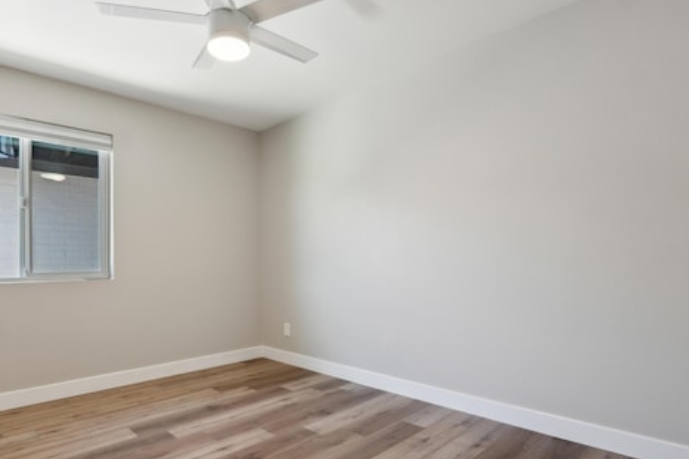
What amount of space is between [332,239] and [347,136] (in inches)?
35.2

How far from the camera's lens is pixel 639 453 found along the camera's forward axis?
2.15 metres

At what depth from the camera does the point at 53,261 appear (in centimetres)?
280

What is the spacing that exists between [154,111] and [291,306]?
7.15 ft

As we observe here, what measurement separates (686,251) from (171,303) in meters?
3.48

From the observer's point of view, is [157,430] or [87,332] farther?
[87,332]

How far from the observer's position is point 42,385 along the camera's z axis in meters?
2.58

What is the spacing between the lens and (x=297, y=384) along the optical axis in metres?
3.18

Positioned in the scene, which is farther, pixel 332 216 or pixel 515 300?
pixel 332 216

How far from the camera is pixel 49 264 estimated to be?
2.77 meters

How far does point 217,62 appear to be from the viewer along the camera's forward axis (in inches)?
109

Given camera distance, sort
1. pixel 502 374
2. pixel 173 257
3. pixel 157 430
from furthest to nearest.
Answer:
pixel 173 257 → pixel 502 374 → pixel 157 430

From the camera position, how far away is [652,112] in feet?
7.44

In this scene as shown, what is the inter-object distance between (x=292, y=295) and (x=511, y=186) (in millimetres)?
2146

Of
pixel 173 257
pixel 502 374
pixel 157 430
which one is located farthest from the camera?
pixel 173 257

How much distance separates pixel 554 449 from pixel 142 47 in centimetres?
341

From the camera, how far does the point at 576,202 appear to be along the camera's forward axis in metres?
2.44

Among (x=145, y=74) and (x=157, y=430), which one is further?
(x=145, y=74)

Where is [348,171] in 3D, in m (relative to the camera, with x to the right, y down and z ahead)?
(0.01, -0.48, 3.49)

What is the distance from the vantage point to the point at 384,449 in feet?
6.95

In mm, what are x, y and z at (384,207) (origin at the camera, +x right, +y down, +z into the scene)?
(289, -160, 3232)

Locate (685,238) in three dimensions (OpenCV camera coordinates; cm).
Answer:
(161, 6, 215)

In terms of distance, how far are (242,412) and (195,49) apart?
243 cm
